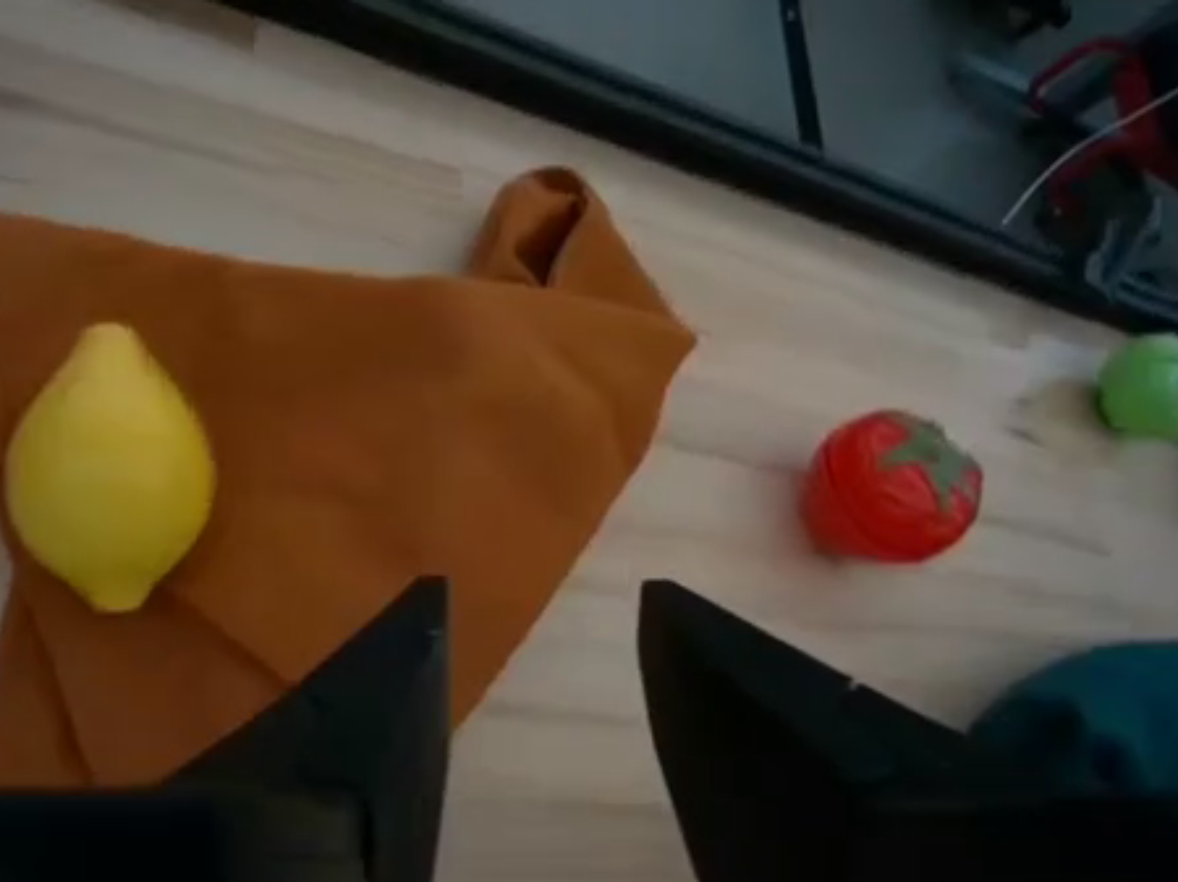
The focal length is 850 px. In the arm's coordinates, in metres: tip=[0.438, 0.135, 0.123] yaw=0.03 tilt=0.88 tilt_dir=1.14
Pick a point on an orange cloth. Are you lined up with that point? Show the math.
Orange cloth: at (430, 406)
Where the gripper would land if lowered straight down: (274, 736)
Gap right in the picture ≈ 0.019 m
Gap up in the picture ≈ 0.075 m
Picture right, in the arm's axes = (cos(yaw), sin(yaw)) = (cos(0.03), sin(0.03)) = (1.000, 0.030)
Picture up, in the arm's axes = (-sin(yaw), cos(yaw)) = (-0.030, 1.000)
Move = gap right × picture right + gap up × picture up = 0.019 × (1.000, 0.030) + 0.075 × (-0.030, 1.000) = (0.017, 0.076) m
New position = tip + move = (0.438, 0.135) + (0.017, 0.076) = (0.455, 0.211) m
Distance to move = √(0.017² + 0.076²) = 0.078 m
Lined up (within 0.02 m)? 0.078 ≥ 0.02, so no
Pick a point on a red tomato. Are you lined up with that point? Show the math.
Red tomato: at (891, 495)
Where the gripper would land if lowered straight down: (274, 736)
Gap right in the picture ≈ 0.182 m
Gap up in the picture ≈ 0.080 m
Picture right, in the arm's axes = (cos(yaw), sin(yaw)) = (cos(0.03), sin(0.03)) = (1.000, 0.030)
Picture up, in the arm's axes = (-sin(yaw), cos(yaw)) = (-0.030, 1.000)
Move = gap right × picture right + gap up × picture up = 0.182 × (1.000, 0.030) + 0.080 × (-0.030, 1.000) = (0.180, 0.085) m
New position = tip + move = (0.438, 0.135) + (0.180, 0.085) = (0.618, 0.220) m
Distance to move = √(0.180² + 0.085²) = 0.199 m
Lined up (within 0.02 m)? 0.199 ≥ 0.02, so no
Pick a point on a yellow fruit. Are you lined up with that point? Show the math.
Yellow fruit: at (106, 461)
Where the gripper would land if lowered straight down: (274, 736)
Gap right in the picture ≈ -0.052 m
Gap up in the picture ≈ 0.051 m
Picture right, in the arm's axes = (cos(yaw), sin(yaw)) = (cos(0.03), sin(0.03)) = (1.000, 0.030)
Picture up, in the arm's axes = (-sin(yaw), cos(yaw)) = (-0.030, 1.000)
Move = gap right × picture right + gap up × picture up = -0.052 × (1.000, 0.030) + 0.051 × (-0.030, 1.000) = (-0.054, 0.049) m
New position = tip + move = (0.438, 0.135) + (-0.054, 0.049) = (0.384, 0.184) m
Distance to move = √((-0.054)² + 0.049²) = 0.073 m
Lined up (within 0.02 m)? 0.073 ≥ 0.02, so no
